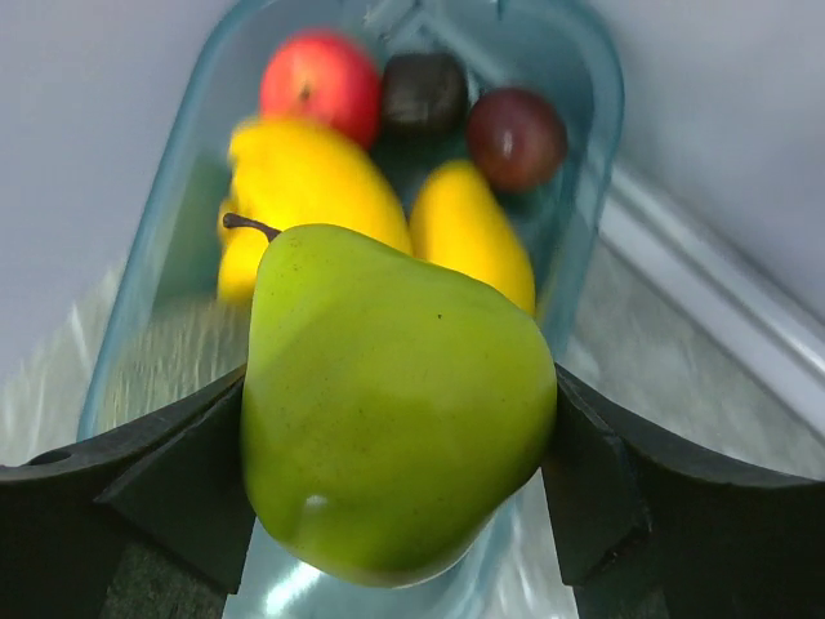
Prompt: To help someone find the red apple, should I tell them to look left of the dark red plum in the image?
Response: yes

Prompt: With y measured upward from the image's bottom edge, which of the dark fruit at x=423, y=92 or the green pear comes first when sorting by y descending?
Response: the dark fruit

Prompt: Scanning the photo from top to bottom, do you reach the green pear after the dark fruit at x=423, y=92?
Response: yes

Prompt: Suppose a laser rangefinder on the camera measures both. Which reflection returns later, the dark red plum or the green pear?
Response: the dark red plum

Prompt: A list sorted from nearest to farthest from the camera puts the green pear before the dark fruit at x=423, y=92. Is that order wrong or correct?
Response: correct

Prompt: Suppose the picture is rotated 180 degrees. Which side of the gripper would the red apple then be on, right or left?
Response: right

